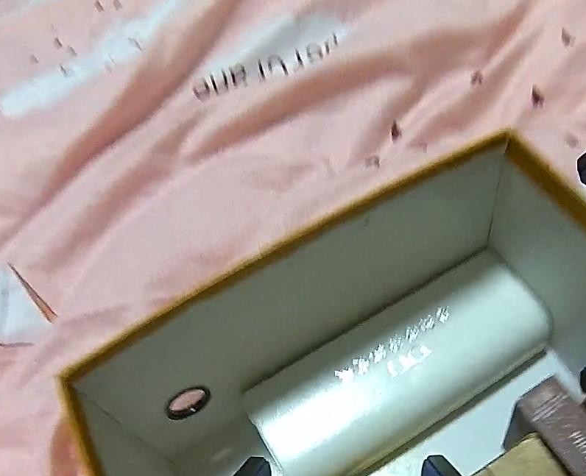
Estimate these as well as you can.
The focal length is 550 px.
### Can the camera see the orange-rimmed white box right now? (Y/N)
Y

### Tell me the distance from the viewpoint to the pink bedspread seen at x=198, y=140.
38.9 cm

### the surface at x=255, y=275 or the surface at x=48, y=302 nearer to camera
the surface at x=255, y=275

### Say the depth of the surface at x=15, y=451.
25.0 cm

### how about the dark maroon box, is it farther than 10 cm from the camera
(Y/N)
Y

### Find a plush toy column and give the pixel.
not in this picture

